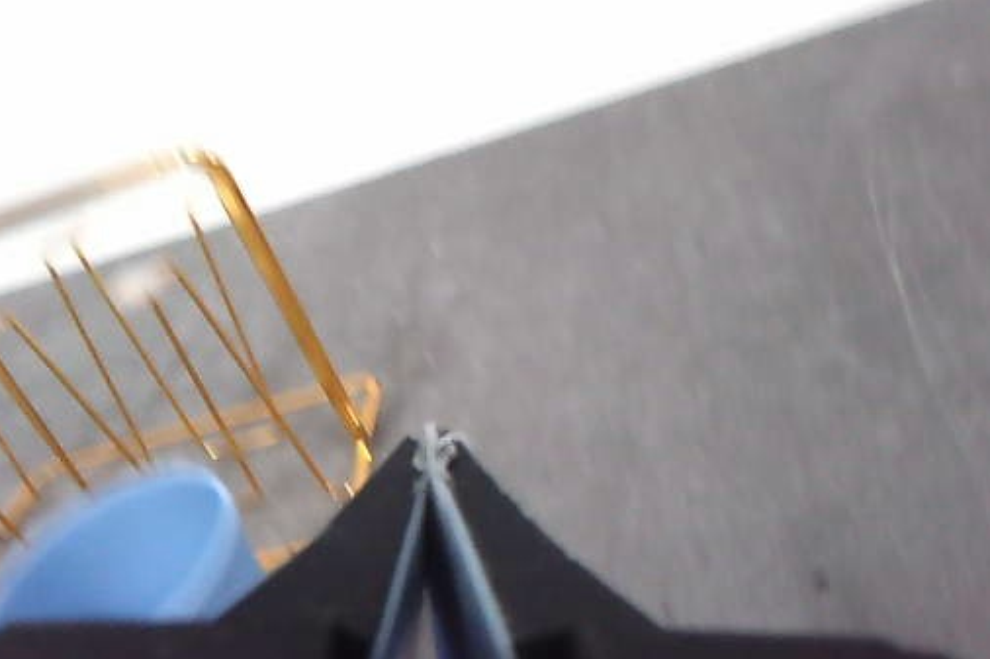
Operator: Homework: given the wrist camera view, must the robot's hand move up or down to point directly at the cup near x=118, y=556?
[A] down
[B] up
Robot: A
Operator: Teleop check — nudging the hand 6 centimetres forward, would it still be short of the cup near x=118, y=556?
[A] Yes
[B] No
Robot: A
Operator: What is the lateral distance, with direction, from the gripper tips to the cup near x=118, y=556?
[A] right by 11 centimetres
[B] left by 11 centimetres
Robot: B
